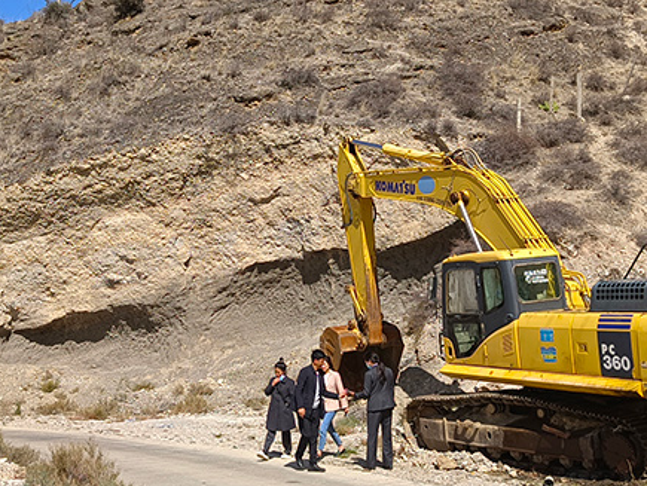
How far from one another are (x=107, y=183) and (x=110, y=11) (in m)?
12.2

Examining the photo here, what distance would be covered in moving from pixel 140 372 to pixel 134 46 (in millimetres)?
13640

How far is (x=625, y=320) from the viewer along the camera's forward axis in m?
11.4

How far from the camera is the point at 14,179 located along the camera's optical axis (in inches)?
1050

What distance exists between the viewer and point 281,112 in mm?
26641

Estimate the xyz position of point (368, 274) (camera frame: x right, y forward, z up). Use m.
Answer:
(0.79, 16.88, -0.55)

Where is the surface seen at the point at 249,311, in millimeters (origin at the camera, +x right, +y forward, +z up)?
(-1960, 24395, -1770)

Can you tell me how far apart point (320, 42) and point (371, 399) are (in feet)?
65.7

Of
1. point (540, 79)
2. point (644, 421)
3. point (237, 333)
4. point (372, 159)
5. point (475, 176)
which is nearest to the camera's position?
point (644, 421)

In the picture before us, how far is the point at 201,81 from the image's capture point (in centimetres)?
2953

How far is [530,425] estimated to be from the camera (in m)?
13.2

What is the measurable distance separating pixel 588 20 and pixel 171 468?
26.2 m

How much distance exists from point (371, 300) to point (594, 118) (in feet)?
49.7

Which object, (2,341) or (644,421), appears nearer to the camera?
(644,421)

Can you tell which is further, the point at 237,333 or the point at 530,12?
the point at 530,12

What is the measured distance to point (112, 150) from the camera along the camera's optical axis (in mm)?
26560

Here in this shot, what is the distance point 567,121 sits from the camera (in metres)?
28.3

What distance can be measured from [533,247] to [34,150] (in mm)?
18022

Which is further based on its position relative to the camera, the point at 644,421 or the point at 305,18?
the point at 305,18

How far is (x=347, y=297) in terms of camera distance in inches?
935

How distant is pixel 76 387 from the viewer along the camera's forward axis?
23800 mm

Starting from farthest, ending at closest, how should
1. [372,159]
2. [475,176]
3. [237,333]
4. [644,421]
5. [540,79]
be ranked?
[540,79] → [237,333] → [372,159] → [475,176] → [644,421]

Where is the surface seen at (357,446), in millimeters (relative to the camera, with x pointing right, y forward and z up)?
(537, 15346, -3288)
